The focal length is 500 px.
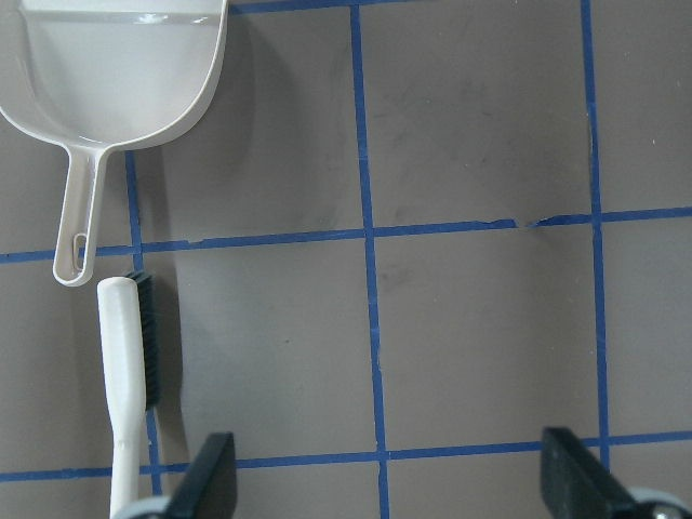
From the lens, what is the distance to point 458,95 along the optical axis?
51.0 cm

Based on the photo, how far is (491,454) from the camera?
53.1 cm

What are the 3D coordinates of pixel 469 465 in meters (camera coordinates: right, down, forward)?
(0.125, 0.223, 0.532)

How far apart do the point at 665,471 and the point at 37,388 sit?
678 millimetres

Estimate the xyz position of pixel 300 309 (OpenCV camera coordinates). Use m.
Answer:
(-0.055, 0.056, 0.524)

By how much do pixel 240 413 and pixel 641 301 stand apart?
43.8cm

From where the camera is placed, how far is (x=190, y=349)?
52.8cm

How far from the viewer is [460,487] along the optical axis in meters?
0.533

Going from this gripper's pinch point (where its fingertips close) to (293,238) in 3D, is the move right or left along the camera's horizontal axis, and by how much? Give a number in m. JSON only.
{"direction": "left", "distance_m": 0.072}

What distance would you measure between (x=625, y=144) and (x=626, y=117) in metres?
0.027

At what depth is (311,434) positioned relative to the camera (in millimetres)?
532

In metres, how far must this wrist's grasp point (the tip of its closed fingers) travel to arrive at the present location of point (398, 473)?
0.413

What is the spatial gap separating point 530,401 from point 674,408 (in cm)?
15.3

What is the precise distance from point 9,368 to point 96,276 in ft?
0.461

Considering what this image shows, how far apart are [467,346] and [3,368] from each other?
496mm

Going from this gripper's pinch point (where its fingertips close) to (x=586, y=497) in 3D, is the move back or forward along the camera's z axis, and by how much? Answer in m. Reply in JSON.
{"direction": "back", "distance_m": 0.042}

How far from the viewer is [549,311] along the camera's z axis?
0.522m

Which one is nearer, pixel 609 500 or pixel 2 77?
pixel 609 500

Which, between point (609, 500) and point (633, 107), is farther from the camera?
point (633, 107)

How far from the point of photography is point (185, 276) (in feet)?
1.721

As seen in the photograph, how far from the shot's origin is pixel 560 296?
1.709 feet

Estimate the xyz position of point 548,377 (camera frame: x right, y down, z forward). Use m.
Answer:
(0.207, 0.128, 0.526)

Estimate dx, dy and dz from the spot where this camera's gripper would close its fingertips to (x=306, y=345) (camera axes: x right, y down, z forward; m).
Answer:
(-0.059, 0.034, 0.367)

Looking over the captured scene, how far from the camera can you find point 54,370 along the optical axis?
532 millimetres

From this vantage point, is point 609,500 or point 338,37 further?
point 338,37
